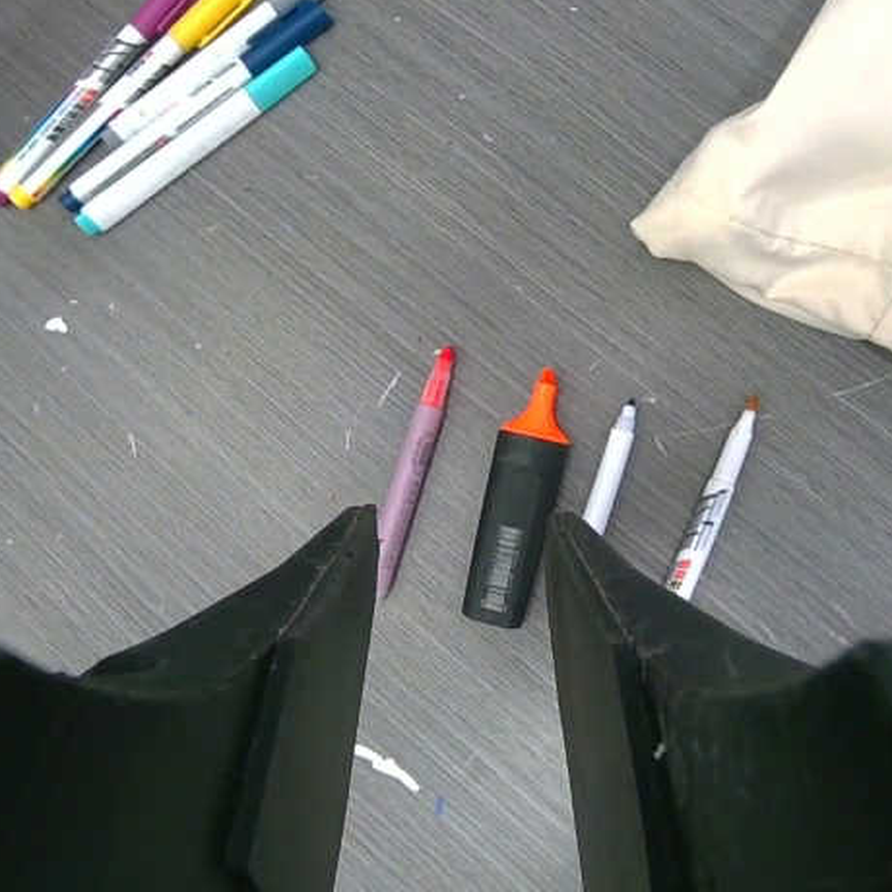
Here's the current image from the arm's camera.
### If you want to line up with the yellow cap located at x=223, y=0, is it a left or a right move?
The yellow cap located at x=223, y=0? left.

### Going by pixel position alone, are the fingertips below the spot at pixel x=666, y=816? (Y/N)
N.

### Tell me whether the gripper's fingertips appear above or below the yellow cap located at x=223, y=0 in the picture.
In the picture, the gripper's fingertips are below the yellow cap located at x=223, y=0.

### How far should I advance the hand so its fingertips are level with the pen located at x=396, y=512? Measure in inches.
3.4 in from the fingertips.

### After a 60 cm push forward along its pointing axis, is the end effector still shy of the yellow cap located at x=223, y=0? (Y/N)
N

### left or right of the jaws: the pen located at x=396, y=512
The pen located at x=396, y=512? left.

